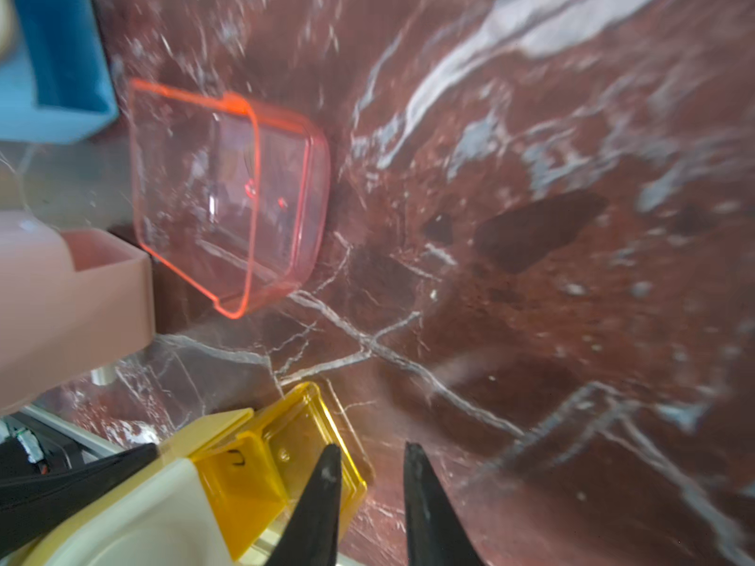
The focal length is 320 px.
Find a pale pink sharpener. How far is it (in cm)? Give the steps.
Location: (22, 314)
Edge pixels: (39, 221), (39, 394)
Apparent size = 394 - 221 = 173 px
Real size: about 6.9 cm
Distance from the camera = focal length * real size / apparent size = 320 * 6.9 / 173 = 12.8 cm
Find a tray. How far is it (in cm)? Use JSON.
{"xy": [277, 455], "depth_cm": 13.0}
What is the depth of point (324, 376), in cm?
12.6
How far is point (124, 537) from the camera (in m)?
0.10
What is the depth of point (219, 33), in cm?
11.3
